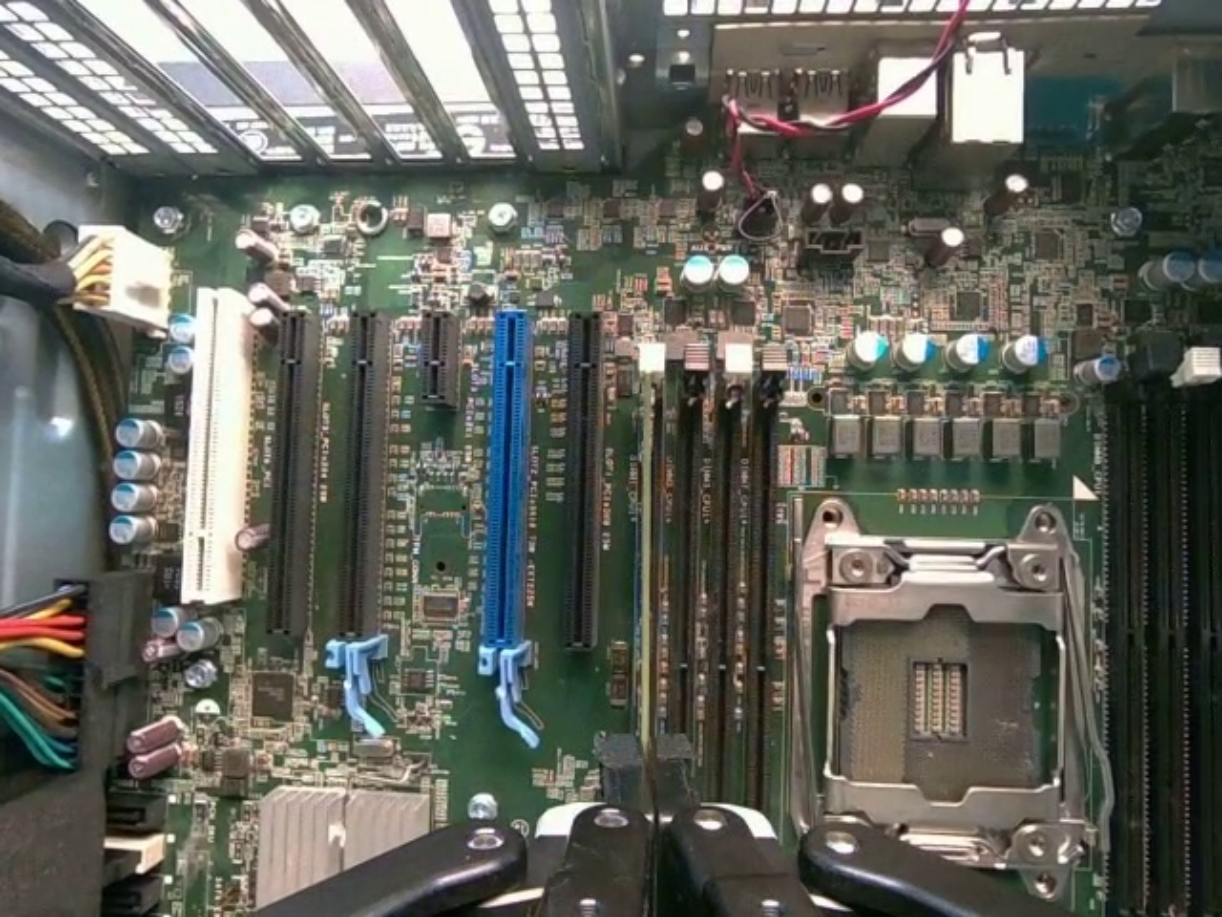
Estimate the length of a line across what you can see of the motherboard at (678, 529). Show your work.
True size: about 28.5 cm
Opposite edges: (113, 531), (1152, 529)
Size in the image = sqrt((1152 - 113)^2 + (531 - 529)^2) = 1039 px
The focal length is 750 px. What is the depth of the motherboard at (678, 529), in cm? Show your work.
Distance = focal length * true size / size in the image = 750 * 28.5 / 1039 = 20.6 cm
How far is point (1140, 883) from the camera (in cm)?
19.3
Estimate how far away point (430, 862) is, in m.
0.08
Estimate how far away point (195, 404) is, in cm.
20.4
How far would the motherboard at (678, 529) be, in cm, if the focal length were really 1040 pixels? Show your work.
Distance = focal length * true size / size in the image = 1040 * 28.5 / 1039 = 28.5 cm
